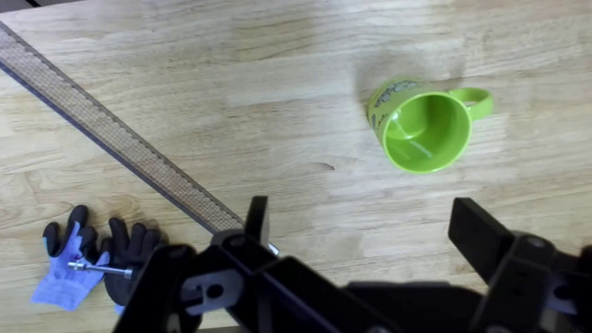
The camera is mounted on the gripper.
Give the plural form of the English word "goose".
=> Geese
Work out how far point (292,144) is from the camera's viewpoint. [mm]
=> 439
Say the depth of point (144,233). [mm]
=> 481
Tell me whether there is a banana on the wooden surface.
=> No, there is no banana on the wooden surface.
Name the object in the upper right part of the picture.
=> It is a green mug.
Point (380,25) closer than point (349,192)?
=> yep
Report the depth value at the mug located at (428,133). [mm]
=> 400
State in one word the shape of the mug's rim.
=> Round
